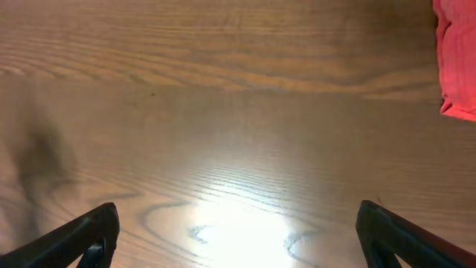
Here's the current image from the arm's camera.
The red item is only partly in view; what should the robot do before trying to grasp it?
Move the camera to see it fully.
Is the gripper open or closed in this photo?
It is open.
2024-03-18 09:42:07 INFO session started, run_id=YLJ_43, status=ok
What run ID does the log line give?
YLJ_43
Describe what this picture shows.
A dark brown wooden surface with visible grain and a bright patch of reflected light, with a red item at the upper right edge and two dark gripper fingers at the bottom corners.
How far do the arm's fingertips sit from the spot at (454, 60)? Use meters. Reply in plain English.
From the end effector fingertips to the spot at (454, 60) it is 0.328 m.
